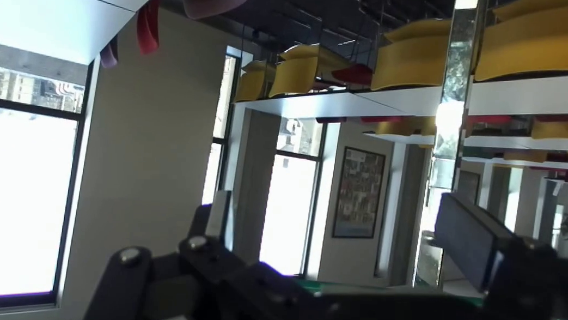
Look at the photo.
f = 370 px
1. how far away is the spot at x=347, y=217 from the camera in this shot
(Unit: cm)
509.1cm.
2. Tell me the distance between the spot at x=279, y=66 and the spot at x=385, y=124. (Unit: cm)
147.3cm.
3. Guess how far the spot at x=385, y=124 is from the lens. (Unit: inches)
146.8in.
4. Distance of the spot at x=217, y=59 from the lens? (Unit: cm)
372.6cm.
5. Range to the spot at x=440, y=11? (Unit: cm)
262.7cm.
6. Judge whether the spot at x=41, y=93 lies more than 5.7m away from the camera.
No.
